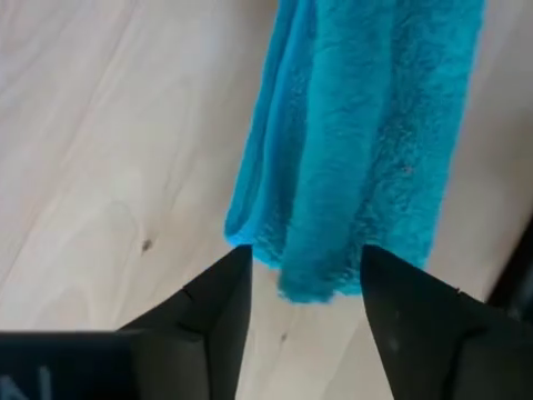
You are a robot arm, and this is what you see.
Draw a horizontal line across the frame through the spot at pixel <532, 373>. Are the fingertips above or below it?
Above

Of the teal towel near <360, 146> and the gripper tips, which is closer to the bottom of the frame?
The gripper tips

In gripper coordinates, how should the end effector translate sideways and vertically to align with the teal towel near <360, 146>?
Right: 1.7 cm; up: 3.3 cm

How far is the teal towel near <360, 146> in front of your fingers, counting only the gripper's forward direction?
Roughly 1.8 cm

